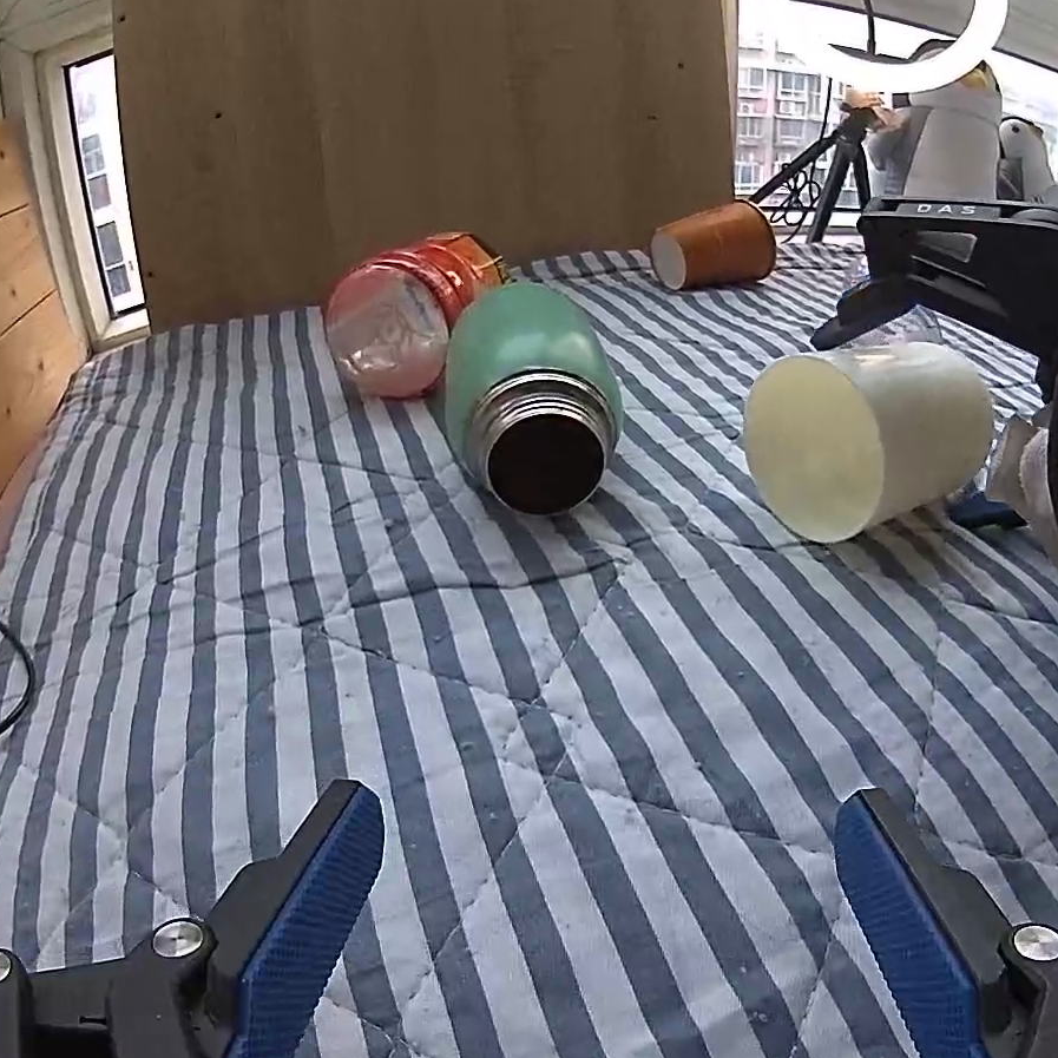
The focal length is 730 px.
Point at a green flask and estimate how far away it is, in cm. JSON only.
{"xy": [531, 398], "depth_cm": 26.7}
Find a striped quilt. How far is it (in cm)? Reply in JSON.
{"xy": [609, 1047], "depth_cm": 14.5}
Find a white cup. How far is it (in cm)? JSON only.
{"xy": [858, 435], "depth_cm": 24.6}
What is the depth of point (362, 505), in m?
0.31
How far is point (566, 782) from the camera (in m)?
0.20
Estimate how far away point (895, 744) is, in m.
0.21
